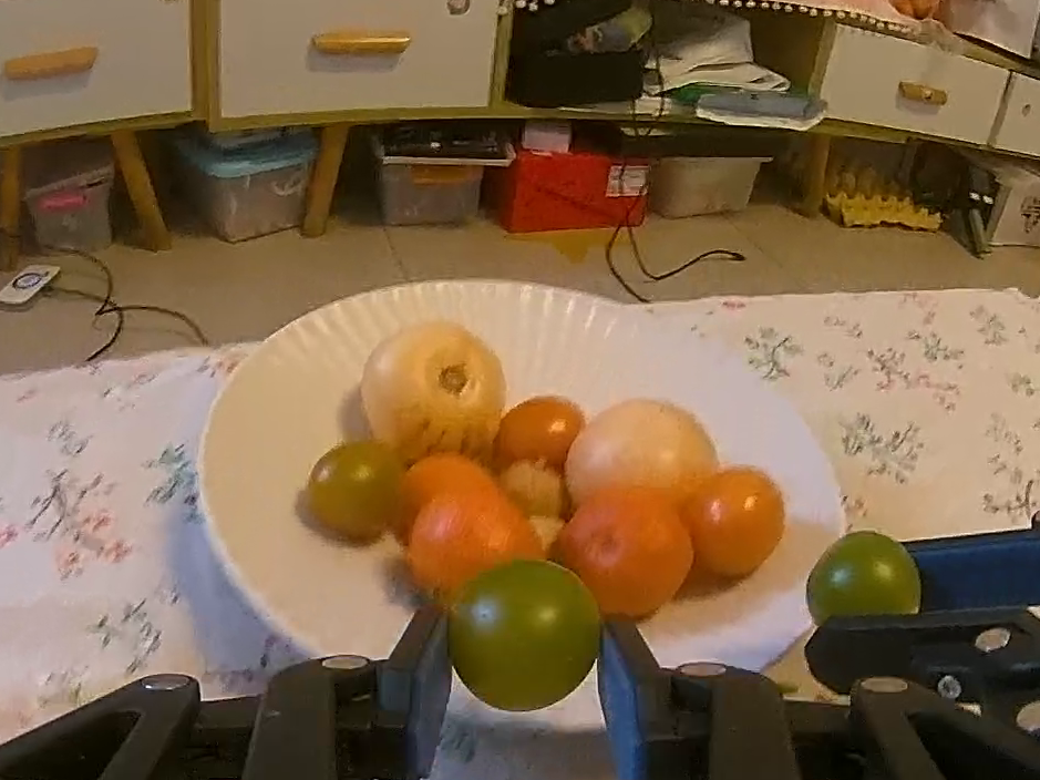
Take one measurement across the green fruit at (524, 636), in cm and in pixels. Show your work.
Physical size ≈ 2.8 cm
Endpoints: (524, 561), (524, 710)
Apparent size = 710 − 561 = 149 px
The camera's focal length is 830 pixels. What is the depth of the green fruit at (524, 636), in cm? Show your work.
Depth = focal length × physical size ÷ apparent size = 830 × 2.8 ÷ 149 = 15.6 cm
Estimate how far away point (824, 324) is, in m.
0.43
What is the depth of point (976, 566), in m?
0.17
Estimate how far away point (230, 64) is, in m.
0.89
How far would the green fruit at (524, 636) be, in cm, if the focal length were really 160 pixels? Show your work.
Depth = focal length × physical size ÷ apparent size = 160 × 2.8 ÷ 149 = 3.0 cm
